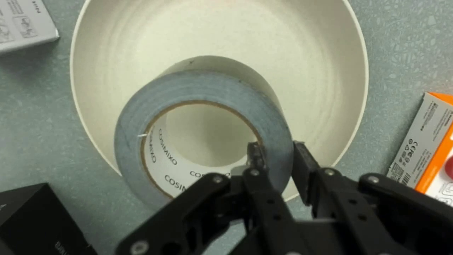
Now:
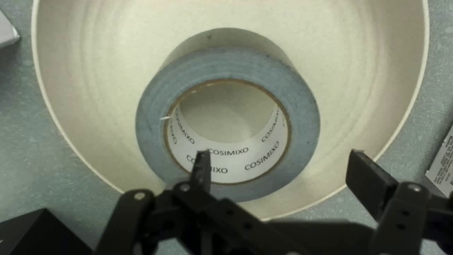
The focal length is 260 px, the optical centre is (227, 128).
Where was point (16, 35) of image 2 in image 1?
[57, 35]
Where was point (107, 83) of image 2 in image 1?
[120, 81]
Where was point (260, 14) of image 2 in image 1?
[247, 43]
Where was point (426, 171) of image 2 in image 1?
hidden
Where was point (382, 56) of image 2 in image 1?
[338, 87]
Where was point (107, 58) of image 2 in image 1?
[125, 61]
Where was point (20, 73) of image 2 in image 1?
[53, 65]
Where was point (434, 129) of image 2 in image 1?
[384, 154]
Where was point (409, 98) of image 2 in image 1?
[355, 121]
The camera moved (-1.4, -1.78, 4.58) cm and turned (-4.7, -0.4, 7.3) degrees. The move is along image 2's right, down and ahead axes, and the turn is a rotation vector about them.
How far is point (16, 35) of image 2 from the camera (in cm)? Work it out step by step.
Same point in image 1: (57, 35)
Lens distortion: small
Without the rotation = (57, 35) rotated by (4.7, 0.4, -7.3) degrees = (42, 34)
Disparity in x = 42 - 16 = 26 px
Pixels from centre = 42 - 227 = -185 px
Depth = (focal length * move right - pixels from centre * move ahead) / disparity = (260 * (-1.4) - (-185) * 4.58) / 26 = (-364 - (-847.3)) / 26 = 483.3 / 26 = 18.6 cm
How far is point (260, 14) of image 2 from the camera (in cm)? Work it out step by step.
Same point in image 1: (247, 43)
Lens distortion: small
Without the rotation = (247, 43) rotated by (4.7, 0.4, -7.3) degrees = (237, 17)
Disparity in x = 237 - 260 = -23 px
Pixels from centre = 237 - 227 = 10 px
Depth = (focal length * move right - pixels from centre * move ahead) / disparity = (260 * (-1.4) - 10 * 4.58) / (-23) = (-364 - 45.8) / (-23) = -409.8 / (-23) = 17.8 cm
